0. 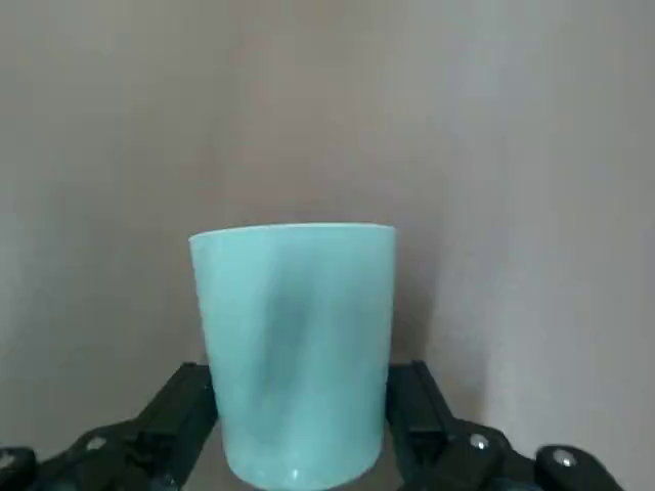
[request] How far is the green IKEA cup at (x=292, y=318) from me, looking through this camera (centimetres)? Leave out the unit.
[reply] 11.6
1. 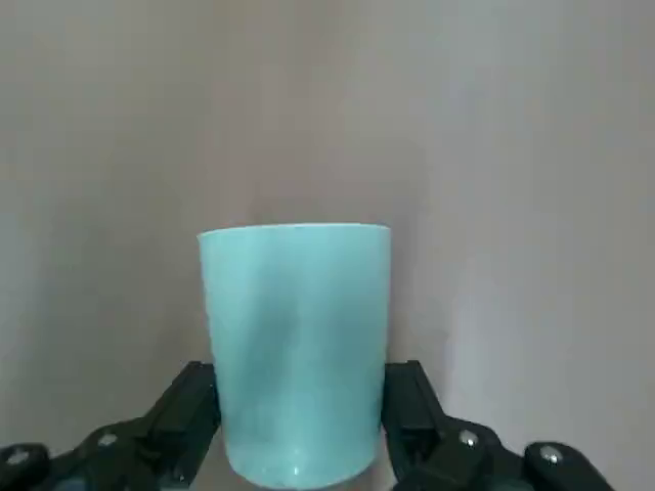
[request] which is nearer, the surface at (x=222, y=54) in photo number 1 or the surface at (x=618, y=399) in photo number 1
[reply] surface at (x=618, y=399) in photo number 1
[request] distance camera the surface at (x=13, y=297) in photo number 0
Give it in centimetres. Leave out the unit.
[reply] 20.3
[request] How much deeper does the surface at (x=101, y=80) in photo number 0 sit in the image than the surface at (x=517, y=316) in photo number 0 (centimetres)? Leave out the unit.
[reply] 5.2
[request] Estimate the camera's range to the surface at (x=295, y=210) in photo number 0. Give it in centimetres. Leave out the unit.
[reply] 19.0
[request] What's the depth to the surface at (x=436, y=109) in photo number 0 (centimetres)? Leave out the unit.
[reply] 18.9
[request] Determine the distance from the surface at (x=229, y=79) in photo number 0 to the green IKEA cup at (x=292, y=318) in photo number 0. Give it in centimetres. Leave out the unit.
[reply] 15.0
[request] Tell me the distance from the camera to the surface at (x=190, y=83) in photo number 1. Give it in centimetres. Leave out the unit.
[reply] 25.4
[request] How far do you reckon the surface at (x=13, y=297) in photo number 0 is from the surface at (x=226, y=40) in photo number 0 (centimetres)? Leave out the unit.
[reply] 17.6
